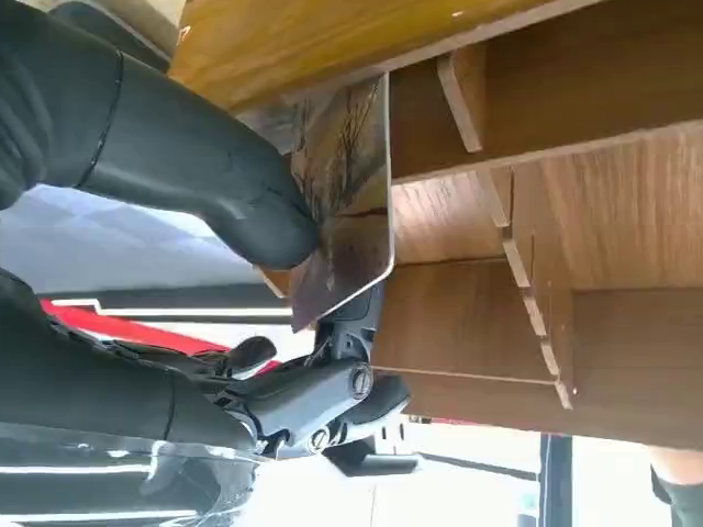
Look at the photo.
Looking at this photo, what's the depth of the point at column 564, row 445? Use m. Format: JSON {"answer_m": 3.03}
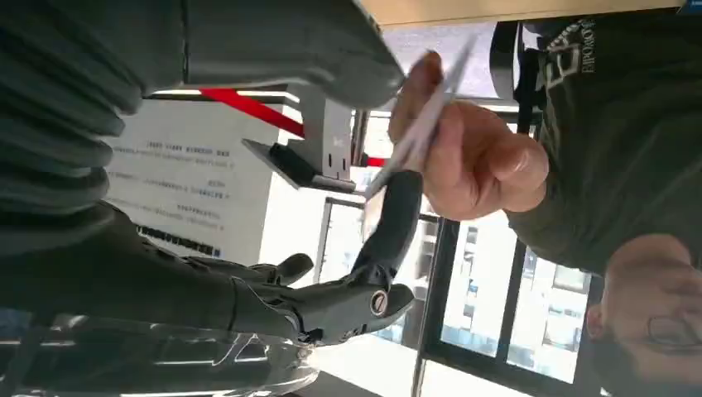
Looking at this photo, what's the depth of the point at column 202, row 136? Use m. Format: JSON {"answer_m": 3.18}
